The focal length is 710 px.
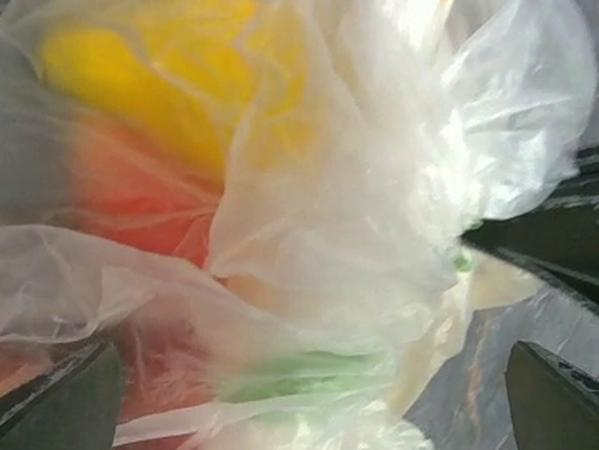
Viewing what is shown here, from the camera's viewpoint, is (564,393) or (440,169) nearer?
(564,393)

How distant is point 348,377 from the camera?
0.527ft

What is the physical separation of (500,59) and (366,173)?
0.039m

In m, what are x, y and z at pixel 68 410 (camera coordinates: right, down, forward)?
(-0.038, 0.031, 0.117)

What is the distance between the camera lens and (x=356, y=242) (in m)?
0.153

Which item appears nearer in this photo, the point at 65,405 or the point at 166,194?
the point at 65,405

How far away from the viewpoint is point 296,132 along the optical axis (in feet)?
0.508

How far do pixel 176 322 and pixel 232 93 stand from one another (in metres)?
0.053

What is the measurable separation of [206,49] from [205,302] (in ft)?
0.192

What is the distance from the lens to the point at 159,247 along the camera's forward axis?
0.169 m

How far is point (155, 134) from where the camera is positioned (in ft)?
0.584

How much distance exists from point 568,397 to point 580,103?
80 mm

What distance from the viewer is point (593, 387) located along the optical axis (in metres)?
0.112

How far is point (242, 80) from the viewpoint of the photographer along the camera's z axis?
16.2 cm

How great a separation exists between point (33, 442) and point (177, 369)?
54mm

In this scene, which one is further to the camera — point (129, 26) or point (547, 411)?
point (129, 26)

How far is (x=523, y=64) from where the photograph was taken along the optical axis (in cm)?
15.6

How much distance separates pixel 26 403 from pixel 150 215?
0.242ft

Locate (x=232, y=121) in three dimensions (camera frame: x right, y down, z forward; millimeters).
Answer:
(-15, -24, 163)

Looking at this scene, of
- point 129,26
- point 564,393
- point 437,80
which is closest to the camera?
point 564,393

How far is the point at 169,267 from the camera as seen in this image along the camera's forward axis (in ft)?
0.500

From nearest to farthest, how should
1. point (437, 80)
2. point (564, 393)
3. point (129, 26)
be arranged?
point (564, 393) → point (437, 80) → point (129, 26)

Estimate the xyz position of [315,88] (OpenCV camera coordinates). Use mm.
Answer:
(4, -29, 155)
